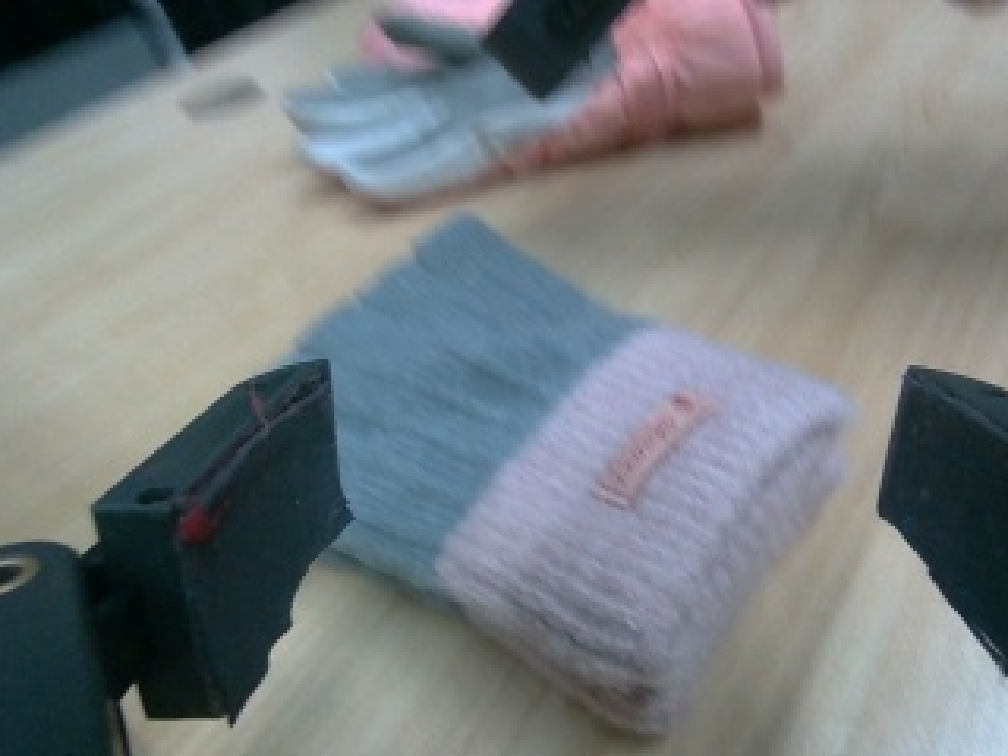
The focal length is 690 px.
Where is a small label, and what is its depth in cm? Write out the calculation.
Location: (672, 423)
Opposite edges: (607, 499), (698, 394)
Apparent size = sqrt((698 - 607)^2 + (499 - 394)^2) = 139 px
Actual size ≈ 2.9 cm
Distance from the camera = focal length * actual size / apparent size = 690 * 2.9 / 139 = 14.4 cm
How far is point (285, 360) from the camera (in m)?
0.232
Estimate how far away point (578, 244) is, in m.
0.256
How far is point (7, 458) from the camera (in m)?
0.218
